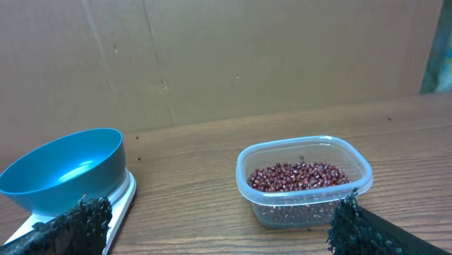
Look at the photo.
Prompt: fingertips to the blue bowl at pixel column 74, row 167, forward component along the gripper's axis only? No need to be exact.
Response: Approximately 0.27m.

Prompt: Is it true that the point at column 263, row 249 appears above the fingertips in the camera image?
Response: No.

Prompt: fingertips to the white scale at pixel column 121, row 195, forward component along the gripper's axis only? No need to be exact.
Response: Approximately 0.21m.

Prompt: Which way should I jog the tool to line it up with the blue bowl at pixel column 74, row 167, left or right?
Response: Looks like left.

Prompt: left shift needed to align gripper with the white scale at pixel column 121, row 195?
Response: yes

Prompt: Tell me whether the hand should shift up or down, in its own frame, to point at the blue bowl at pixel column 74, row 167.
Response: The gripper should go down.

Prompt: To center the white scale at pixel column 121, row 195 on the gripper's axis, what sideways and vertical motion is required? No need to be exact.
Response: Shift 0.16m left and 0.18m down.

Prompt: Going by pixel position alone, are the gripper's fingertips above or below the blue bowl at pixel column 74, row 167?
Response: In the picture, the gripper's fingertips are below the blue bowl at pixel column 74, row 167.

